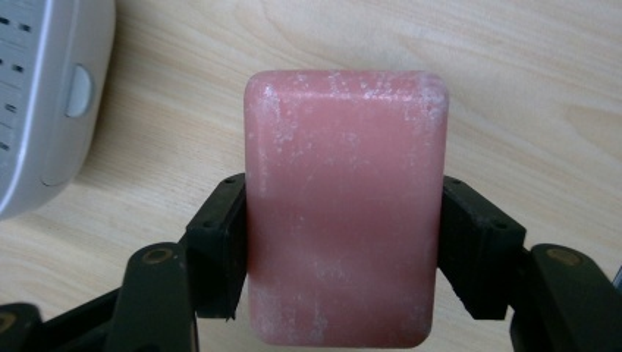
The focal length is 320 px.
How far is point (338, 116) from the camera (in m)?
0.076
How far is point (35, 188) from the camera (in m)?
0.124
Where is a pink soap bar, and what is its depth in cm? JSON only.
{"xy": [346, 128], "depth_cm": 7.6}
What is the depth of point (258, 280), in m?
0.086
